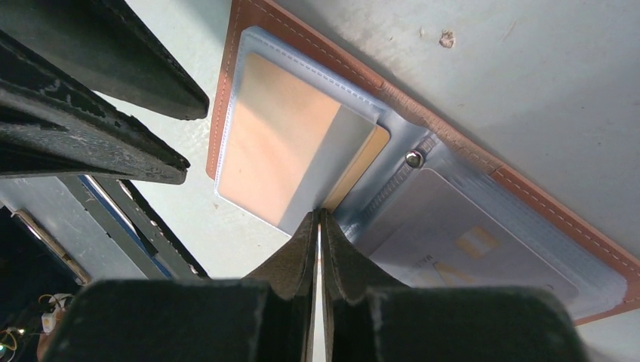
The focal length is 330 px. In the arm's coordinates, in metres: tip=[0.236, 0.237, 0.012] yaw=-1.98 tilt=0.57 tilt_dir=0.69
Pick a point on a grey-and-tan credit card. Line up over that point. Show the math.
Grey-and-tan credit card: pixel (343, 154)
Where the gripper would land: (324, 212)
Offset right in the picture ≈ 0.012 m
Offset up in the picture ≈ 0.039 m
Picture right, in the arm's axes = (cos(yaw), sin(yaw)) = (cos(-1.98), sin(-1.98)) = (-0.398, -0.917)
Picture up, in the arm's axes = (-sin(yaw), cos(yaw)) = (0.917, -0.398)
Move = offset right · picture right + offset up · picture up = 0.012 · (-0.398, -0.917) + 0.039 · (0.917, -0.398) = (0.031, -0.027) m
Goal = tip + move = (0.236, 0.237) + (0.031, -0.027) = (0.267, 0.210) m
Length of the move = √(0.031² + (-0.027)²) = 0.041 m
Lined up before the move (within 0.02 m)? 0.041 ≥ 0.02, so no
